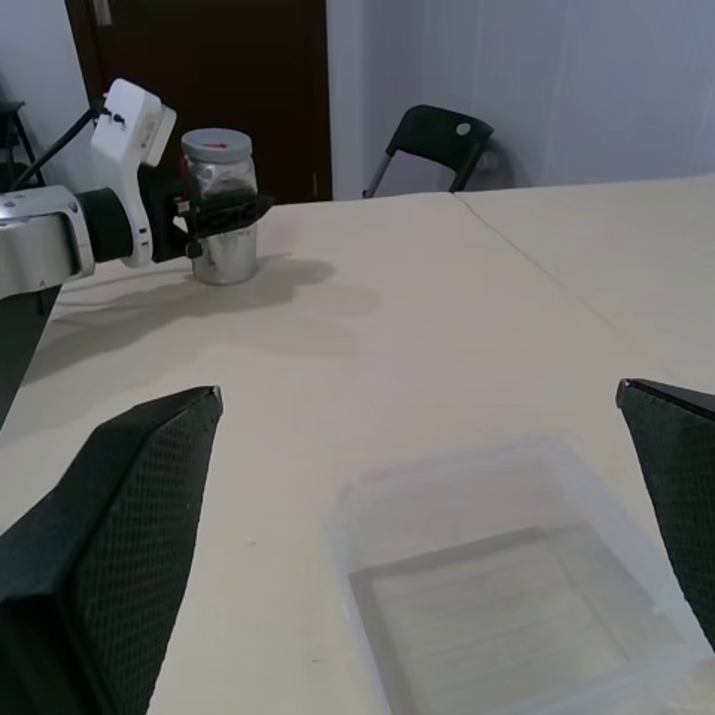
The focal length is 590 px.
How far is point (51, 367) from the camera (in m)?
0.392
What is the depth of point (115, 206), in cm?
39.4
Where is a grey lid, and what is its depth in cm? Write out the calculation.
Pixel: (203, 145)
Edge pixels: (182, 145), (250, 145)
Apparent size = 250 − 182 = 68 px
Physical size ≈ 4.9 cm
Distance from the camera = focal length × physical size / apparent size = 590 × 4.9 / 68 = 42.5 cm
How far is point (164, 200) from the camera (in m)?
0.412
